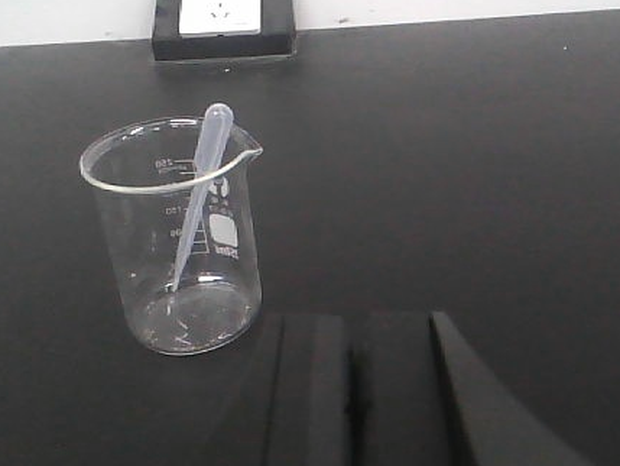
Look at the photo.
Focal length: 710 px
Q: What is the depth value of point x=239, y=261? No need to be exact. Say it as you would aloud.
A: thirty-five centimetres
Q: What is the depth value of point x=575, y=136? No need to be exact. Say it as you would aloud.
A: fifty-four centimetres
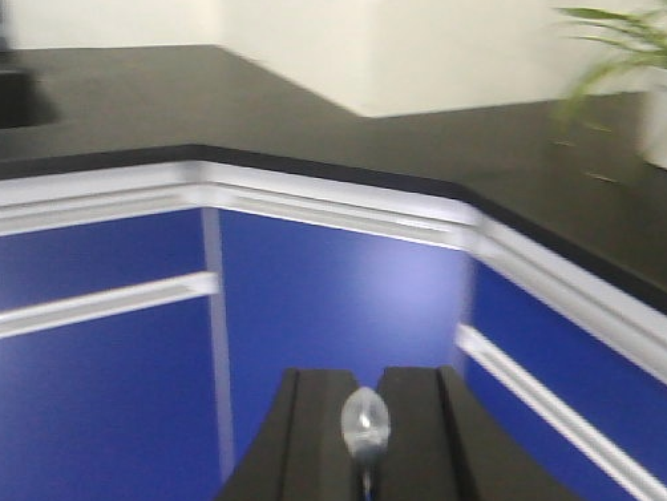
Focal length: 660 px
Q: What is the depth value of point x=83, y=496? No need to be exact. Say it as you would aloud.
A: one hundred two centimetres
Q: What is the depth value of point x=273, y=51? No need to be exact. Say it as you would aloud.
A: one hundred thirty-seven centimetres
